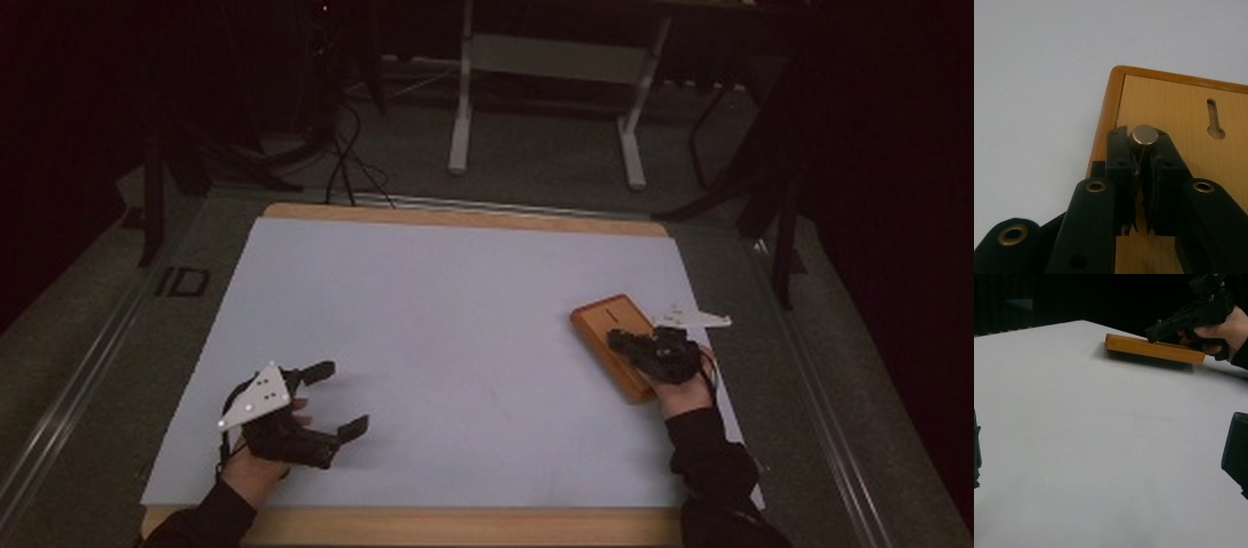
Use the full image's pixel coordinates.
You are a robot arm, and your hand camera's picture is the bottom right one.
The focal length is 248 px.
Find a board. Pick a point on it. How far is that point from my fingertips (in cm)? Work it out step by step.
Where the fingertips would meet: at (1100, 425), depth ≈ 11.2 cm
Board: at (1152, 348), depth ≈ 42.5 cm
Forward = object depth - fingertip depth = 42.5 - 11.2 = 31.3 cm
Right of the fingertips ≈ 12.0 cm
Down from the fingertips ≈ -11.3 cm
Straight-line distance = √(forward² + right² + down²) = √(31.3² + 12.0² + (-11.3)²) = 35.4 cm
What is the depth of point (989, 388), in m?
0.304
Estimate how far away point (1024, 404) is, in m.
0.280
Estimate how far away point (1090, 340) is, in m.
0.543
